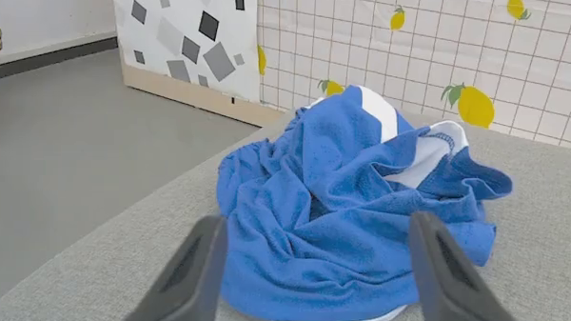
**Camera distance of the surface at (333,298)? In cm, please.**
27.0cm

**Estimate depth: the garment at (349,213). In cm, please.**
28.5cm

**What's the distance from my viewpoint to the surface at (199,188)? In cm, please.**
41.9cm

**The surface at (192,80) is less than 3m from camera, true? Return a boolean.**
True

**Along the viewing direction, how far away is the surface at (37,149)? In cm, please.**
128.9cm

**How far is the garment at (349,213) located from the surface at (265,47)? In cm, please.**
101.5cm

